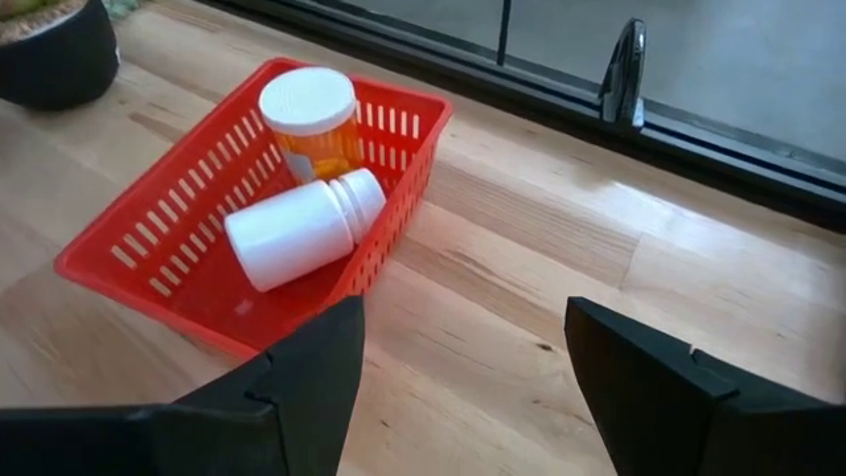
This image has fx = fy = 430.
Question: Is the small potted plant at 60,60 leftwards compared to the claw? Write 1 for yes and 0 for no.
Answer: 1

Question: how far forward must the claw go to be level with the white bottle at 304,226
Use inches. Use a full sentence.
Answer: In the pointing direction, the distance still to close between the jaws and the white bottle at 304,226 is 3.5 inches.

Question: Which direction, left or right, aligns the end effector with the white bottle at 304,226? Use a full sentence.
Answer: Compared with the jaws, the white bottle at 304,226 is off to the left.

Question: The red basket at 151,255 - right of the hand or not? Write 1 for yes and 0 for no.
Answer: 0

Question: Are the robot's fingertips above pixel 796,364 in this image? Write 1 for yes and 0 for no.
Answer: 1.

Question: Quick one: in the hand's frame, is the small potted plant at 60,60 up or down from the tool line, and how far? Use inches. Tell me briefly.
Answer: Go 2.6 inches up.

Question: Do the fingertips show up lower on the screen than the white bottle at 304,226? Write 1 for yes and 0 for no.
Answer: 1.

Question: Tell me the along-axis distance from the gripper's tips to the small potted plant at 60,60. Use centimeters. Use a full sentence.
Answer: The gripper's remaining advance to be level with the small potted plant at 60,60 is 20.0 centimeters.

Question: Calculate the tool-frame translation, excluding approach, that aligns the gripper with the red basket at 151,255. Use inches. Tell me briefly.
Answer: It's 5.5 inches left and 0.8 inches down.

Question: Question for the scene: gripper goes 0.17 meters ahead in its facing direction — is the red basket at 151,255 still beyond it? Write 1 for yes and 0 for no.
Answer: 0

